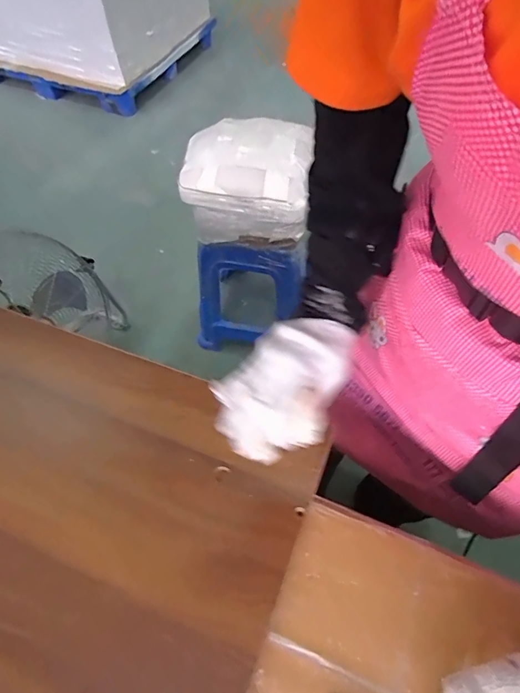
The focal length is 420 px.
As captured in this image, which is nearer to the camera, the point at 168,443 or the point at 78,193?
the point at 168,443

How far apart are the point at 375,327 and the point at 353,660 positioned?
30.1 cm

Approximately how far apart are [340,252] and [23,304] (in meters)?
0.987

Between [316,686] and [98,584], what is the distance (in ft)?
0.612

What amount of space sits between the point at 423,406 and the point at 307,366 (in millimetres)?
141

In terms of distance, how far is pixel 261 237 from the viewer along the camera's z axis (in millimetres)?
1010

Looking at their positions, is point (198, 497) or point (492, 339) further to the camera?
point (198, 497)

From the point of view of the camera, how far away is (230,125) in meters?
1.008

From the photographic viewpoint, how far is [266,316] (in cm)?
147.6

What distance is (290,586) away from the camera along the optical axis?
1.166ft

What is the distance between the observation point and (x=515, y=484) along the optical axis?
39.2 centimetres

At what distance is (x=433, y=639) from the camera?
0.329 meters

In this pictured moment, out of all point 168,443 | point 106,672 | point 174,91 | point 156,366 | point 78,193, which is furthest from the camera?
point 174,91

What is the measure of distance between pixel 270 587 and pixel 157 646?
0.094 m

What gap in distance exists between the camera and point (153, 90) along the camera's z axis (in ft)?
7.278

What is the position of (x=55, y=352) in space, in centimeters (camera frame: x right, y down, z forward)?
(-23.3, 0.7, 47.7)

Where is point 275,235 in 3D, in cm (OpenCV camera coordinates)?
(3.7, -26.3, 98.9)

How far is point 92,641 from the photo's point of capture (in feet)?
1.037

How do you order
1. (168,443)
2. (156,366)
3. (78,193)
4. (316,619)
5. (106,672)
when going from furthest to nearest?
(78,193)
(156,366)
(168,443)
(316,619)
(106,672)

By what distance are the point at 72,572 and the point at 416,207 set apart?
1.421 ft

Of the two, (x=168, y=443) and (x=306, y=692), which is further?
(x=168, y=443)

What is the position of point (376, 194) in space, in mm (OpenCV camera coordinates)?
(104, -136, 374)

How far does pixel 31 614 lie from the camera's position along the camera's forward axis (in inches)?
12.78
